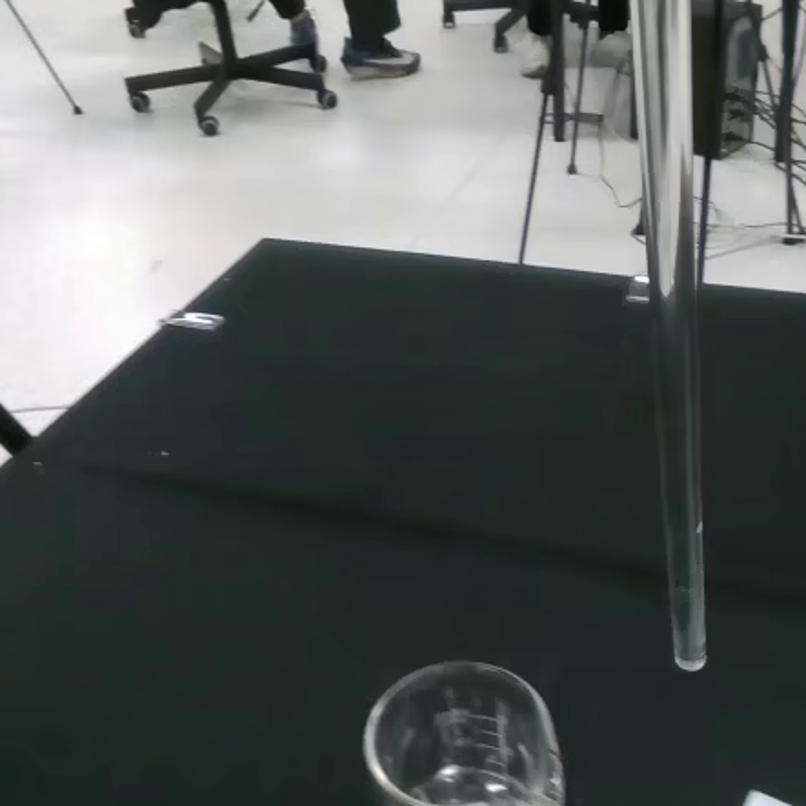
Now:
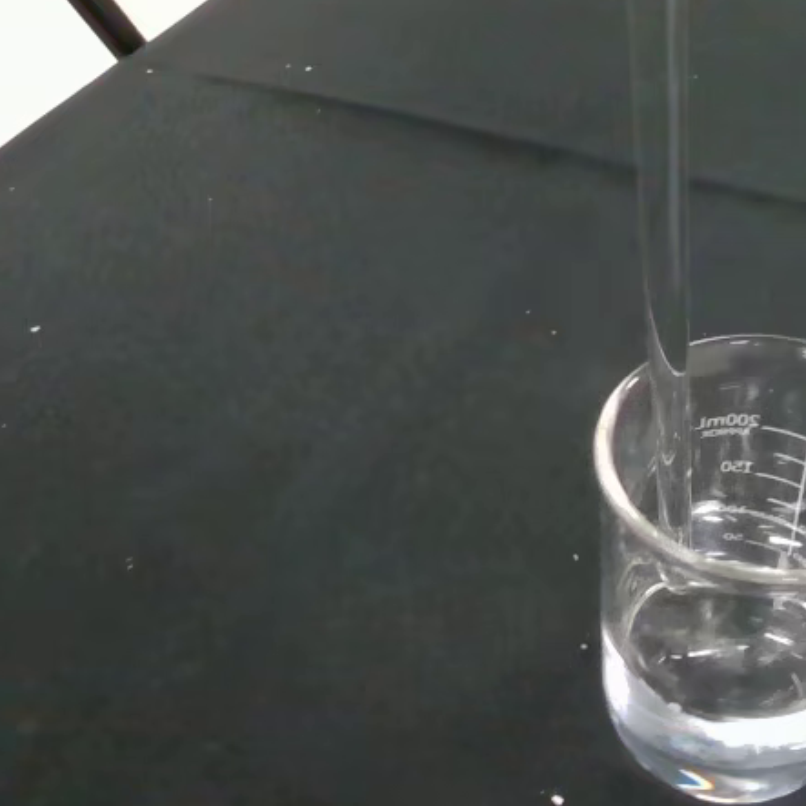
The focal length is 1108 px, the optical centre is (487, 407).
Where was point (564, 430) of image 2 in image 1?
[365, 722]
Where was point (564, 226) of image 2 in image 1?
[361, 567]
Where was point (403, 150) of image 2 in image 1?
[241, 515]
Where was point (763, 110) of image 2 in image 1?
[496, 467]
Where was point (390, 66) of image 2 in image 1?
[228, 448]
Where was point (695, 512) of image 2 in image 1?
[438, 775]
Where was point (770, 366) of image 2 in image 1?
[461, 679]
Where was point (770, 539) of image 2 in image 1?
[485, 785]
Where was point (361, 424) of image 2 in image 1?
[220, 734]
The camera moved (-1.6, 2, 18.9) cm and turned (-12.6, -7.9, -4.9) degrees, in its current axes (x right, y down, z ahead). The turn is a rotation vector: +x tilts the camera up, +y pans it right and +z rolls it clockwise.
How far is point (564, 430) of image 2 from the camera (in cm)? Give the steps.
Same point in image 1: (365, 722)
Lens distortion: small
Without the rotation = (365, 722) rotated by (12.6, 7.9, 4.9) degrees = (505, 464)
Disparity in x = 505 - 564 = -59 px
Pixels from centre = 505 - 487 = 18 px
Depth = (focal length * move right - pixels from centre * move ahead) / disparity = (1108 * (-1.6) - 18 * 18.9) / (-59) = (-1772.8 - 340.2) / (-59) = -2113 / (-59) = 35.8 cm
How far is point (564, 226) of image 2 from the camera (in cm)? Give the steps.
Same point in image 1: (361, 567)
Lens distortion: small
Without the rotation = (361, 567) rotated by (12.6, 7.9, 4.9) degrees = (512, 317)
Disparity in y = 317 - 226 = 91 px
Pixels from centre = 317 - 407 = -90 px
Depth = (focal length * move down - pixels from centre * move ahead) / disparity = (1108 * 2 - (-90) * 18.9) / 91 = (2216 - (-1701)) / 91 = 3917 / 91 = 43.0 cm
